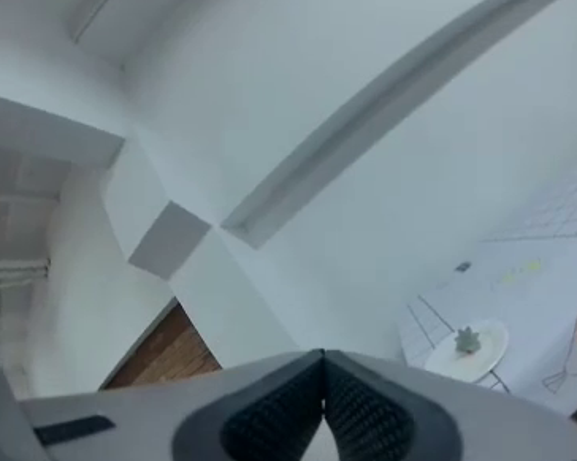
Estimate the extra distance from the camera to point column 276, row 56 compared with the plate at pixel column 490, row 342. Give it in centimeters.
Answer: 61.9
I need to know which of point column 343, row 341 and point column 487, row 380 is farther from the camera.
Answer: point column 343, row 341
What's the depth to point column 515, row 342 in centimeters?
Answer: 20.6
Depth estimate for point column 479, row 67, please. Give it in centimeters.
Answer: 62.9
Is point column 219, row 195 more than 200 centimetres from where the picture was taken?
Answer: No.
